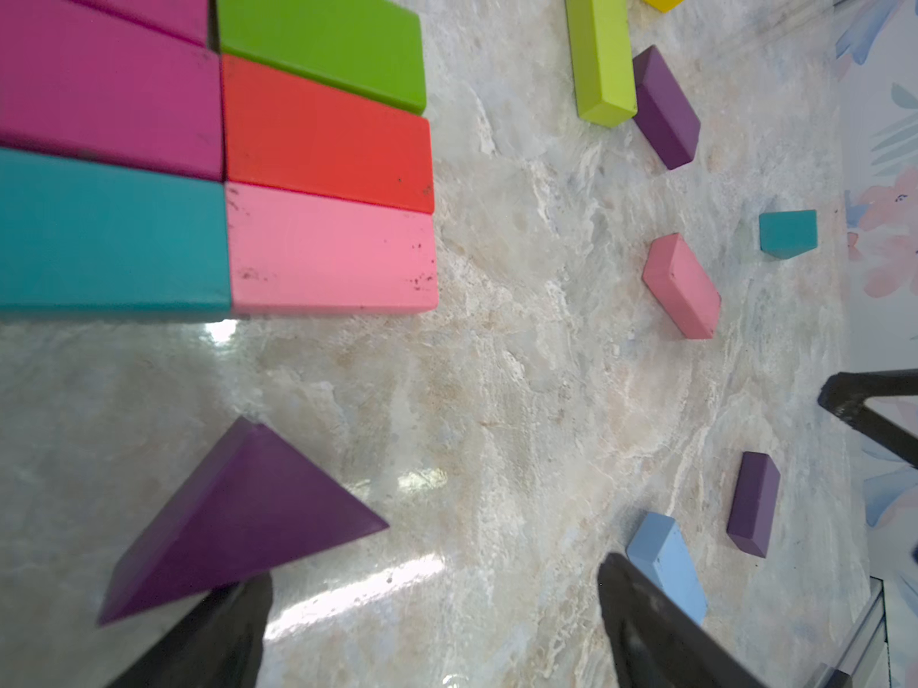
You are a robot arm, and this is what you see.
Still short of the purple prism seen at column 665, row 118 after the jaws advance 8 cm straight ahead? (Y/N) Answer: Y
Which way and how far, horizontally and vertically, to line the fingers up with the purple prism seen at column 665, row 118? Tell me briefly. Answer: 13 cm to the right and 10 cm up.
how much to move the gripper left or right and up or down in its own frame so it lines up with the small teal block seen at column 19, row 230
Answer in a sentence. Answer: In the tool frame, pointing the fingers straight at the small teal block seen at column 19, row 230 calls for a shift of 8 cm to the left and 7 cm up.
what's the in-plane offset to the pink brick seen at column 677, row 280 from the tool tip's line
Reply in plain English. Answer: 13 cm to the right and 2 cm up, then it's aligned.
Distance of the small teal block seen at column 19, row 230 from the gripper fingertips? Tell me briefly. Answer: Around 11 cm, I'd say.
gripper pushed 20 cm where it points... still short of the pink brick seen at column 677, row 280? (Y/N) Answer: N
